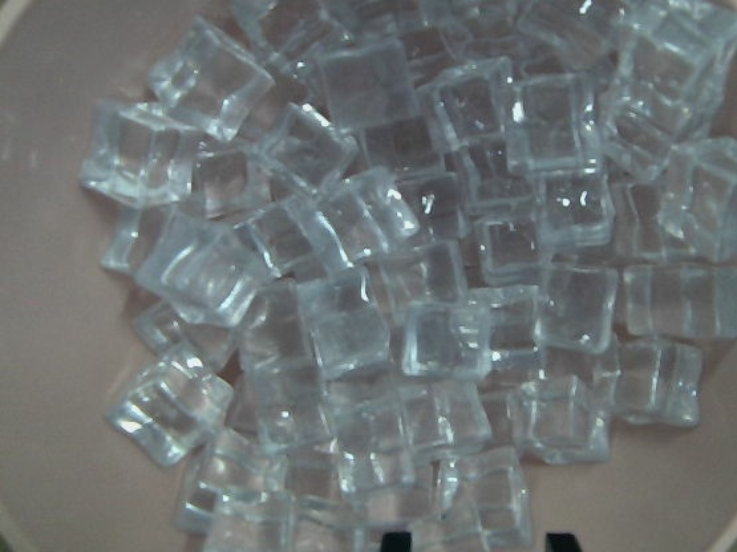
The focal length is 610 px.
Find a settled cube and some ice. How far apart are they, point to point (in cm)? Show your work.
Settled cube: pixel (207, 84), depth ≈ 16.6 cm
Ice: pixel (683, 300), depth ≈ 16.9 cm
Gap across the image ≈ 14.2 cm
Depth gap = 16.9 - 16.6 = 0.3 cm
Total distance = √(gap across the image² + depth gap²) = √(14.2² + 0.3²) = 14.2 cm
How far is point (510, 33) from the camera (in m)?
0.16
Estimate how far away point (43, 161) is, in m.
0.15
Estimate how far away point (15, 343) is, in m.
0.15
